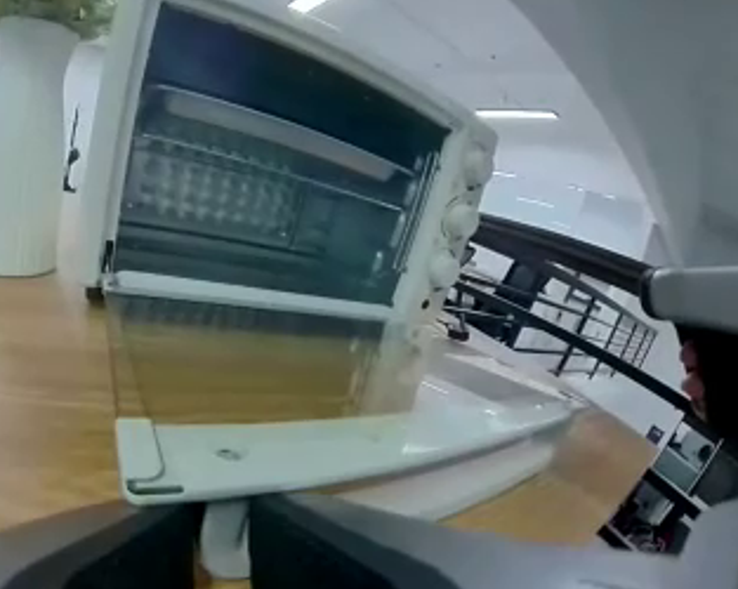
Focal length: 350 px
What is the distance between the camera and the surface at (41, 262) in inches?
9.4 inches.
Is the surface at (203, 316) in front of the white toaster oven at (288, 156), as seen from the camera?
Yes.
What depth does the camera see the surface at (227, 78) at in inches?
10.0 inches.
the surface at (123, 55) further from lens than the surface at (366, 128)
No.
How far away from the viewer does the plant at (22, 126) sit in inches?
7.4 inches.
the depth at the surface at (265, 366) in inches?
8.4 inches.
